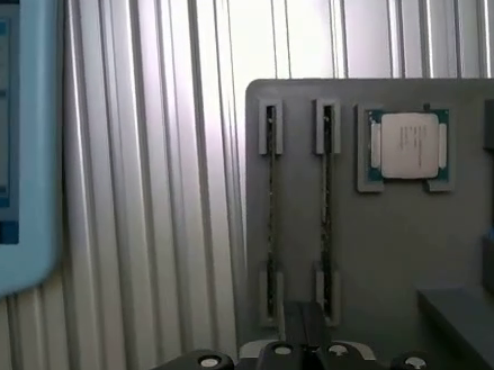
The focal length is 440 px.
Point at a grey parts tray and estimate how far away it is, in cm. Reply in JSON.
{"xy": [405, 236], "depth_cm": 30.0}
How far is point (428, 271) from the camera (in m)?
0.301
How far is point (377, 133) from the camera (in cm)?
28.5
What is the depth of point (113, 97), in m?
0.308
